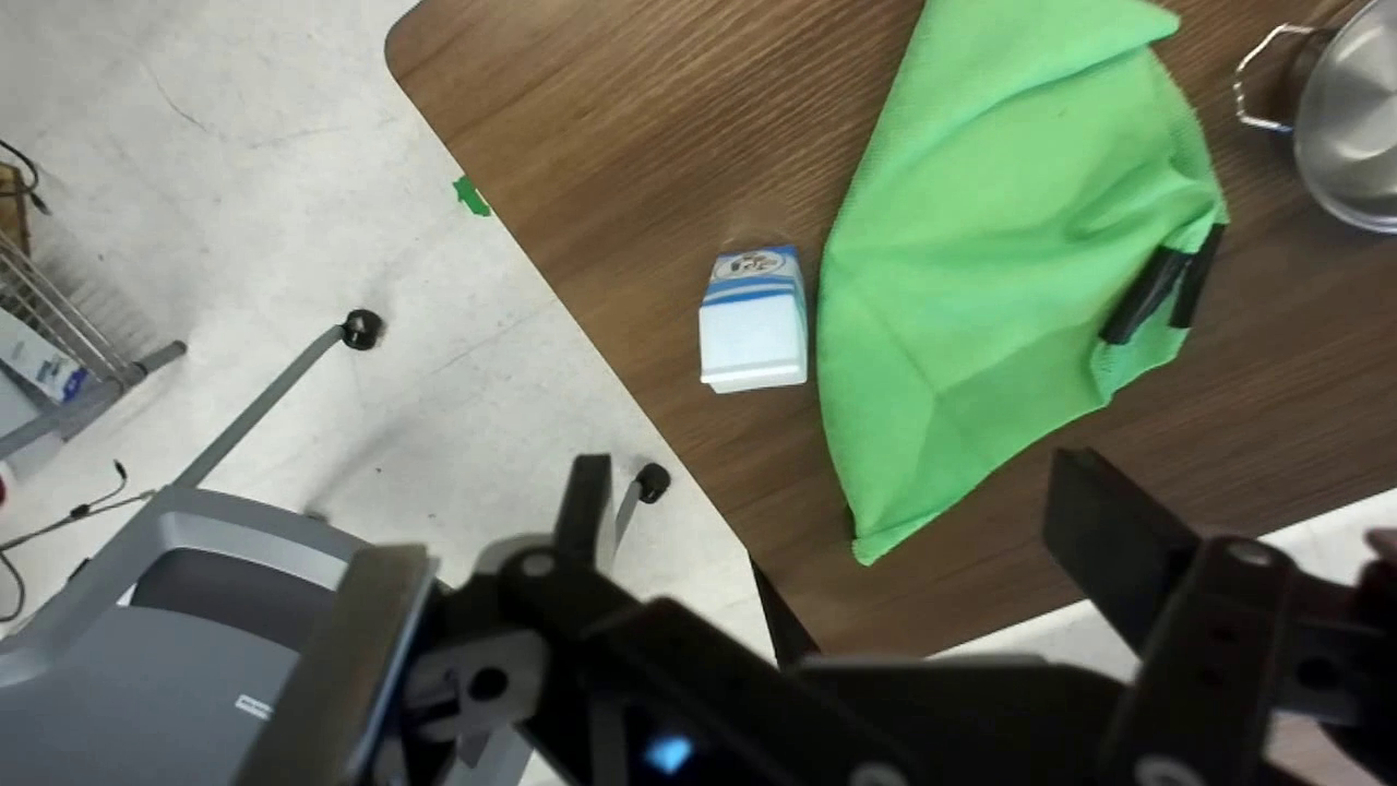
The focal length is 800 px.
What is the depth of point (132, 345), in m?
1.282
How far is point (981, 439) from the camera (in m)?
0.389
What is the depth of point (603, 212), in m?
0.386
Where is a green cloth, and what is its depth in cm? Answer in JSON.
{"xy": [1015, 230], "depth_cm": 35.5}
